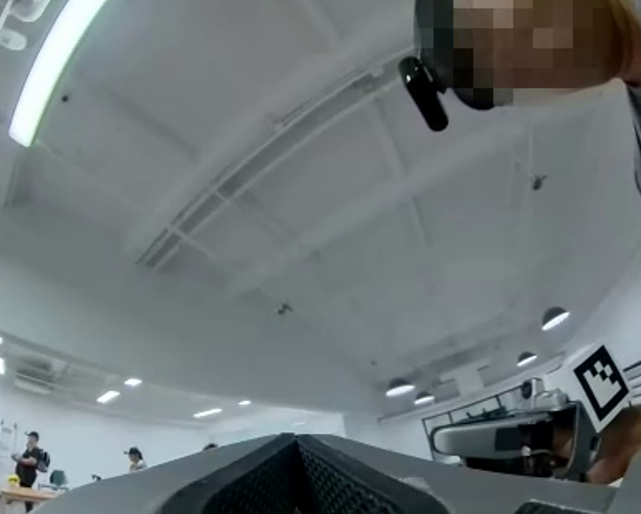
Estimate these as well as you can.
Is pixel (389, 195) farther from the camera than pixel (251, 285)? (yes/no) No
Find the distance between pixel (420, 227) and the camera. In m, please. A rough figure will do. 3.5 meters
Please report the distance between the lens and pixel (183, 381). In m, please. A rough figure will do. 2.4 meters
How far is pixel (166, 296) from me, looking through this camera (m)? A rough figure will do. 2.8 meters
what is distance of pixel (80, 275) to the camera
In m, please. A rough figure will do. 1.9 meters
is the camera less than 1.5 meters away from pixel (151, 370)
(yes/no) No
